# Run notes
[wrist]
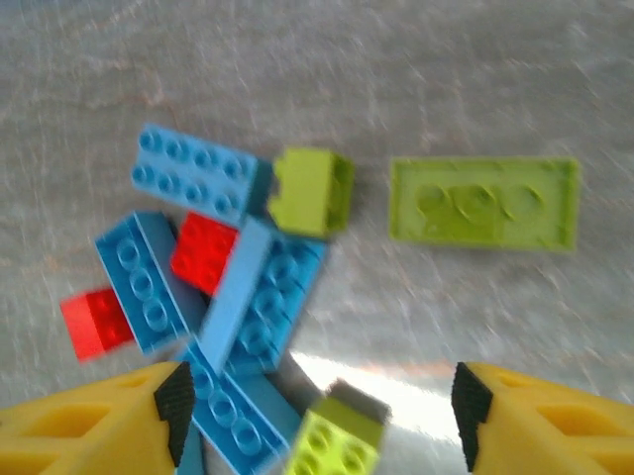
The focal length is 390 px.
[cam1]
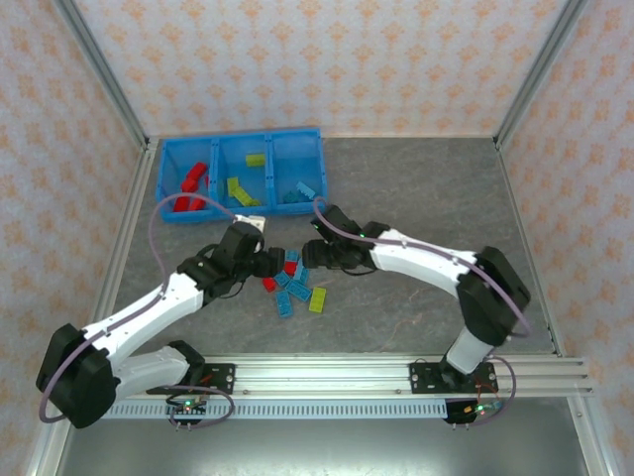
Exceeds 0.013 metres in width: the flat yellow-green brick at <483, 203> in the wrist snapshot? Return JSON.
{"result": true}
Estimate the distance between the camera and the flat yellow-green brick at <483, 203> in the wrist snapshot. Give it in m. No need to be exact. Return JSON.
{"result_m": 0.15}
